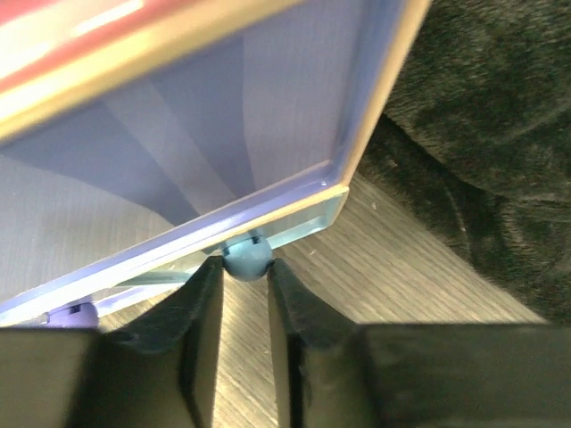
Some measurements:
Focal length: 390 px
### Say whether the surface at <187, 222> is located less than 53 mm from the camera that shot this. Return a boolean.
false

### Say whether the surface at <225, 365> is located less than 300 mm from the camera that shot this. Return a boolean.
true

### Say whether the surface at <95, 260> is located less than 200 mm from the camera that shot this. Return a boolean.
true

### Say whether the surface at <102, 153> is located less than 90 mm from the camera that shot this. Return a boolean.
true

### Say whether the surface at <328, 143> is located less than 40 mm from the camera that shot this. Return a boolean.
false

